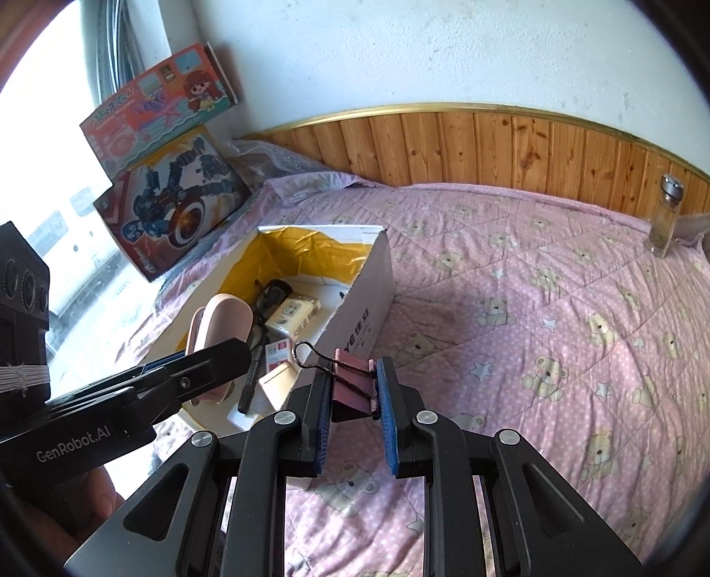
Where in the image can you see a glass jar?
(663, 222)

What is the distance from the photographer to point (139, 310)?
1.798ft

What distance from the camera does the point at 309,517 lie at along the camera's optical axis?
0.682 ft

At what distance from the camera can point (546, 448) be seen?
19.7cm

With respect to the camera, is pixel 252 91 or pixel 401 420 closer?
pixel 401 420

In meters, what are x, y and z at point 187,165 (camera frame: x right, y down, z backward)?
(-0.506, -0.398, -0.664)

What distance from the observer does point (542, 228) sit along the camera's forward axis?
0.454 metres

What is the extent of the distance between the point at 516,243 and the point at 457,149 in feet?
0.962

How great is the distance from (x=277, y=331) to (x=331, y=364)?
0.290 metres

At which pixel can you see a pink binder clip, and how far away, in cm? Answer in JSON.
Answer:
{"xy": [353, 386], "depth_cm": 11.1}

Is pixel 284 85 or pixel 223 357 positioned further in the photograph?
pixel 284 85

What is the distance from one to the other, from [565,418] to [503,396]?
8.5cm

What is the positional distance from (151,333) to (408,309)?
1.762 feet

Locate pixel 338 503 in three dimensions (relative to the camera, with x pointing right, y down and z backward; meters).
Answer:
(-0.013, 0.210, -0.217)

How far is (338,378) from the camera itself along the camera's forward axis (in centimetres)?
10.9

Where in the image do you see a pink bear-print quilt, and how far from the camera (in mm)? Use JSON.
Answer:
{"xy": [554, 311], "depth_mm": 315}

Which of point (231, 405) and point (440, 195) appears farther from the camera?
point (440, 195)

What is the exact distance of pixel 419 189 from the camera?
66.9 cm

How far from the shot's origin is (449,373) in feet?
0.988

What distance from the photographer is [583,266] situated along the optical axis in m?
0.352
